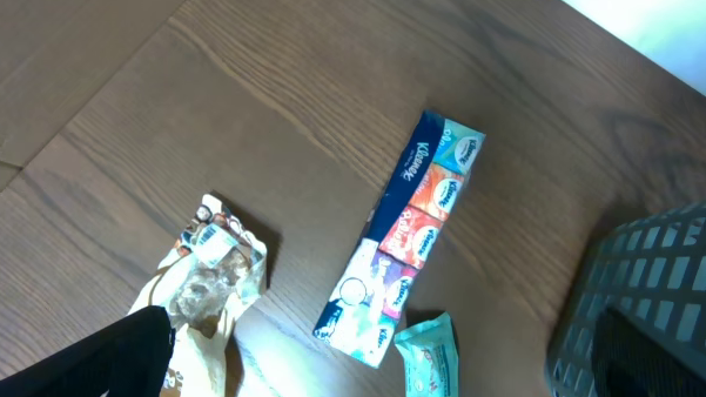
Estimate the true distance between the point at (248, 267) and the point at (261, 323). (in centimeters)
Looks like 7.8 centimeters.

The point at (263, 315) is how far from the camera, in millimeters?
Close to 437 millimeters.

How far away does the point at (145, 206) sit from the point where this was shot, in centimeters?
Looks like 45.5 centimeters.

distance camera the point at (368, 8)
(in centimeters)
Somewhere near 49.9 centimeters.

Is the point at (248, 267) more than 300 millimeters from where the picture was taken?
Yes

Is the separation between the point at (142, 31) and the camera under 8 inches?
No

